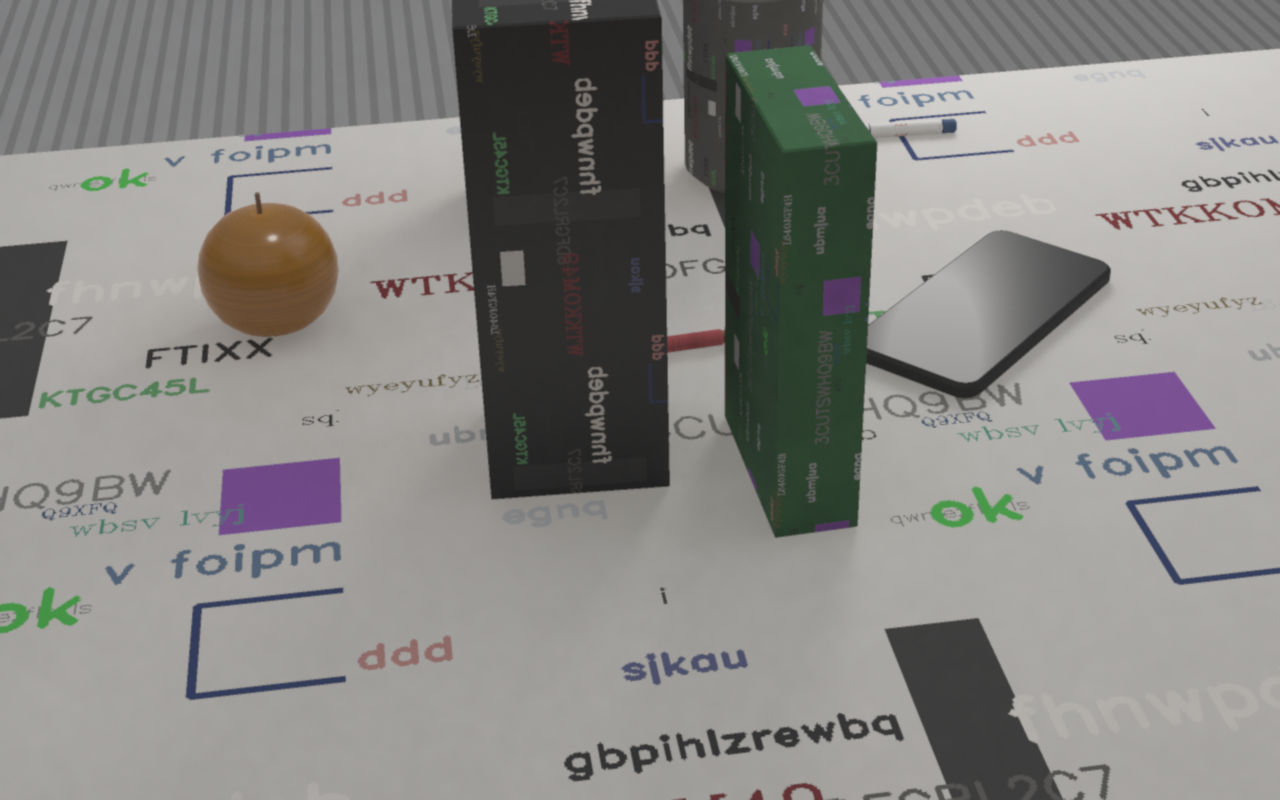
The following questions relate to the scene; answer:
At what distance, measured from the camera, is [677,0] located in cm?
339.5

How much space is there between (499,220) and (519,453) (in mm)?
108

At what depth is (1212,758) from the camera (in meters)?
0.65

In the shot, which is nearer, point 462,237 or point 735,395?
point 735,395

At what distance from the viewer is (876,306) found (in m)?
0.91

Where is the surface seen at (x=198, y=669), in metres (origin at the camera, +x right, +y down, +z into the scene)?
(-0.165, 0.100, 0.696)

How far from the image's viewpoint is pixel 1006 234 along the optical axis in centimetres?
94.6

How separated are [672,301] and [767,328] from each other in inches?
7.82

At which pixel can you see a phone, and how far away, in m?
(983, 312), 0.882 m

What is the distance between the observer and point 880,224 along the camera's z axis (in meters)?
0.97

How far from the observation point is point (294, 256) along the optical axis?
0.86 metres

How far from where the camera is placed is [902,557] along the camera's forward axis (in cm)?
74.2

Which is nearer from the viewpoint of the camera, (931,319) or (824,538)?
(824,538)

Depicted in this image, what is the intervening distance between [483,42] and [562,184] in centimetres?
6.4

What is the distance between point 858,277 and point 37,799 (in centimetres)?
34.5

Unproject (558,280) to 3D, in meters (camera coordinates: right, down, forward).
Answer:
(-0.032, -0.046, 0.725)

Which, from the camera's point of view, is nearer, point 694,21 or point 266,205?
point 266,205

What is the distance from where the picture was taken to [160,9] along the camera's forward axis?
11.209ft
